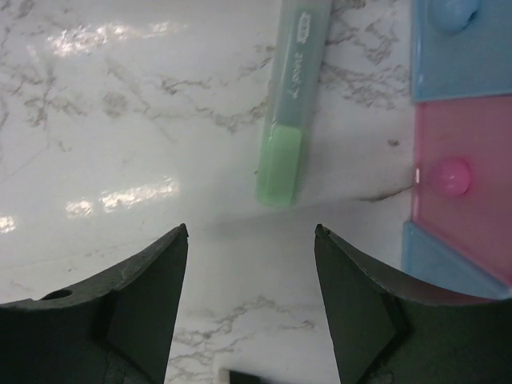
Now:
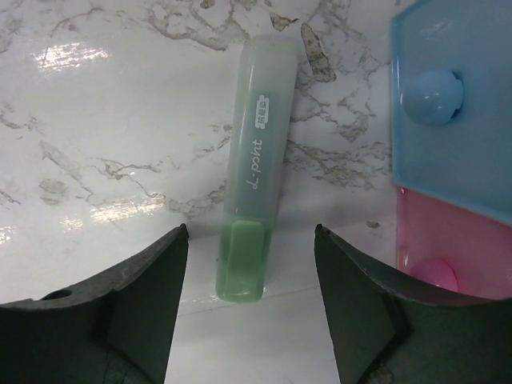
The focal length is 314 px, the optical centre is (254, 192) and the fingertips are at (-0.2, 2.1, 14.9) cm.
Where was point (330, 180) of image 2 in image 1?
[357, 100]
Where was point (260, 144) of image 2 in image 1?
[301, 57]
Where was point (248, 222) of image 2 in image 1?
[287, 129]
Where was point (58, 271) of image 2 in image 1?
[116, 181]
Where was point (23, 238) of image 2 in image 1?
[88, 148]
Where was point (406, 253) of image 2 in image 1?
[422, 168]
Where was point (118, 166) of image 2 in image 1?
[172, 81]
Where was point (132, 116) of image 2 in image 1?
[186, 35]
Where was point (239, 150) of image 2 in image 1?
[283, 61]
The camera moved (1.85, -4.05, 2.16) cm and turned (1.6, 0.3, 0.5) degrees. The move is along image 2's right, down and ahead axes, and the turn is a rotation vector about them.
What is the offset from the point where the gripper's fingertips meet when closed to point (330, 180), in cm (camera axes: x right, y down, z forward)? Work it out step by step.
Same point in image 1: (357, 100)
Lens distortion: small
Without the rotation = (357, 100) rotated by (-1.6, -0.3, -0.5) degrees = (354, 109)
Parallax in y = 109 - 180 = -71 px
Pixels from centre = 109 - 192 = -83 px
Depth = (focal length * move down - pixels from centre * move ahead) / parallax = (314 * (-4.05) - (-83) * 2.16) / (-71) = (-1271.7 - (-179.28)) / (-71) = -1092.42 / (-71) = 15.4 cm
Right of the camera = (x - centre x) * depth / focal length = (330 - 254) * 15.4 / 314 = 3.7 cm
Down from the camera = (y - centre y) * depth / focal length = (180 - 192) * 15.4 / 314 = -0.6 cm
From the fingertips = (right, down, depth) - fingertips = (3.7, -0.6, 15.4) - (-0.2, 2.1, 14.9) = (3.9, -2.7, 0.5) cm
Would closing now pinch that exact spot? no
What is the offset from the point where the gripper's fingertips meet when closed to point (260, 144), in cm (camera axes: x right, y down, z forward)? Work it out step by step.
Same point in image 1: (301, 57)
Lens distortion: small
Without the rotation = (301, 57) rotated by (-1.6, -0.3, -0.5) degrees = (298, 67)
Parallax in y = 67 - 144 = -77 px
Pixels from centre = 67 - 192 = -125 px
Depth = (focal length * move down - pixels from centre * move ahead) / parallax = (314 * (-4.05) - (-125) * 2.16) / (-77) = (-1271.7 - (-270)) / (-77) = -1001.7 / (-77) = 13.0 cm
Right of the camera = (x - centre x) * depth / focal length = (260 - 254) * 13.0 / 314 = 0.2 cm
Down from the camera = (y - centre y) * depth / focal length = (144 - 192) * 13.0 / 314 = -2.0 cm
From the fingertips = (right, down, depth) - fingertips = (0.2, -2.0, 13.0) - (-0.2, 2.1, 14.9) = (0.4, -4.1, -1.9) cm
Would closing now pinch that exact spot? no
